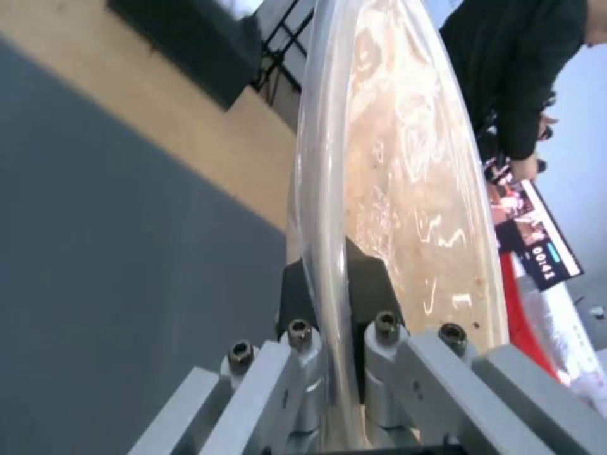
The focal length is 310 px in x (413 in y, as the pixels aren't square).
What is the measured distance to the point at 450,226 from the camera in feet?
0.584

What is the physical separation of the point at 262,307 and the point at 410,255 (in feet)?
0.738

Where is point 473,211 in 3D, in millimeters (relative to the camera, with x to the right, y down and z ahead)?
(100, -10, 179)

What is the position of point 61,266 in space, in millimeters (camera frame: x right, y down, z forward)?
(-179, 17, 227)

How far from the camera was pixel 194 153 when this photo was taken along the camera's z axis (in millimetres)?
374

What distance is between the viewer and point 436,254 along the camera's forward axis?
17.8 cm

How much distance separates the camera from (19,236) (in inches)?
8.43

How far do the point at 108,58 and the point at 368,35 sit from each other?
0.974 feet

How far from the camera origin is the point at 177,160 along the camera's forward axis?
0.349 meters

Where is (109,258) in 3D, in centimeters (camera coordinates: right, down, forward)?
(-16.1, 1.4, 25.5)

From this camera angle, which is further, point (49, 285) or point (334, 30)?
point (49, 285)

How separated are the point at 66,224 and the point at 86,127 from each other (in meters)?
0.081

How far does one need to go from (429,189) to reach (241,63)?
1.249ft

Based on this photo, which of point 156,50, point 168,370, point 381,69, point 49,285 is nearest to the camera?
point 381,69

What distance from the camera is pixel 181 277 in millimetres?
300

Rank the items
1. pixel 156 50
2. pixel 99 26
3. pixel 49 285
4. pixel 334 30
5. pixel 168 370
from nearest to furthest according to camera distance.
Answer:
pixel 334 30, pixel 49 285, pixel 168 370, pixel 99 26, pixel 156 50

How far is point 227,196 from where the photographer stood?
39.1 cm

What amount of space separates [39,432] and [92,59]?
10.32 inches

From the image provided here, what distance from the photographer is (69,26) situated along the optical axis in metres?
0.303

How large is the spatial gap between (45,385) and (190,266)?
0.438 feet

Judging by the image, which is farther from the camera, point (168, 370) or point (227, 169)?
point (227, 169)

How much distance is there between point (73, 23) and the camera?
309 mm

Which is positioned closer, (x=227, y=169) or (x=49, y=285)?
(x=49, y=285)
